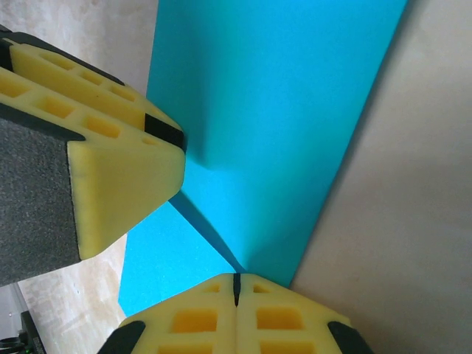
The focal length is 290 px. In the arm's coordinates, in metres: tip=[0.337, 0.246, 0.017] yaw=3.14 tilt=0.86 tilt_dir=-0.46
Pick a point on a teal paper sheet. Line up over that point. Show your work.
Teal paper sheet: at (264, 81)
Going straight down, the gripper lands at: (251, 283)
Error right in the picture ≈ 0.007 m
Error up in the picture ≈ 0.065 m
Picture right, in the arm's axes = (cos(yaw), sin(yaw)) = (cos(3.14), sin(3.14)) = (-1.000, 0.002)
Picture up, in the arm's axes = (-sin(yaw), cos(yaw)) = (-0.002, -1.000)
Move = error right × picture right + error up × picture up = 0.007 × (-1.000, 0.002) + 0.065 × (-0.002, -1.000) = (-0.007, -0.065) m
Goal = tip + move = (0.337, 0.246) + (-0.007, -0.065) = (0.330, 0.181) m
Distance to move = √((-0.007)² + (-0.065)²) = 0.065 m
Already lined up (within 0.02 m)? 0.065 ≥ 0.02, so no
